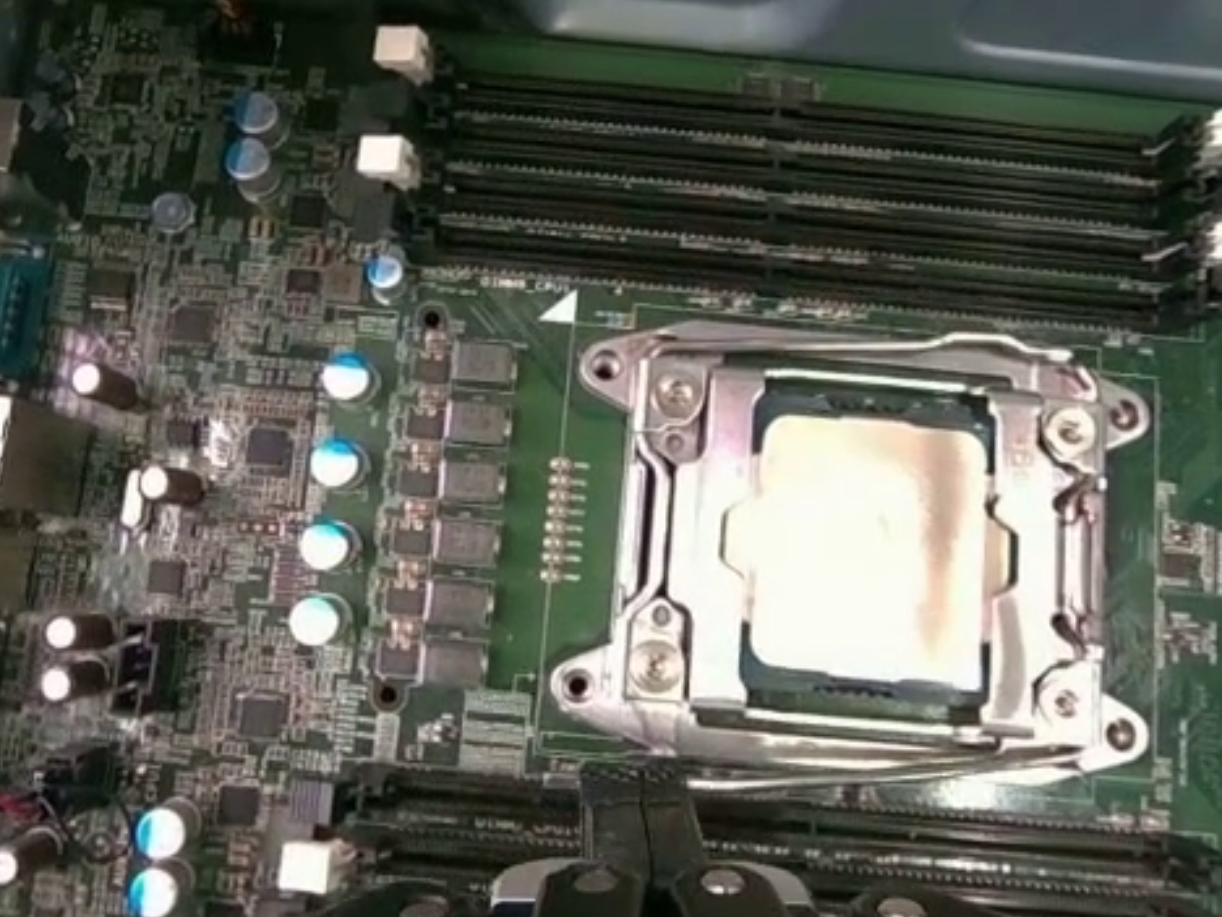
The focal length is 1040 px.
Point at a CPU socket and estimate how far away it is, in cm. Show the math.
Position in the image: (865, 523)
Edges: (620, 542), (1103, 564)
Span in pixels = √((1103 - 620)² + (564 - 542)²) = 484 px
Real span ≈ 8.3 cm
Distance from the camera = focal length · real span / span in pixels = 1040 · 8.3 / 484 = 17.8 cm
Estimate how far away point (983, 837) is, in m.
0.172
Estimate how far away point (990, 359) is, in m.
0.185
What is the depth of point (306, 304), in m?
0.187
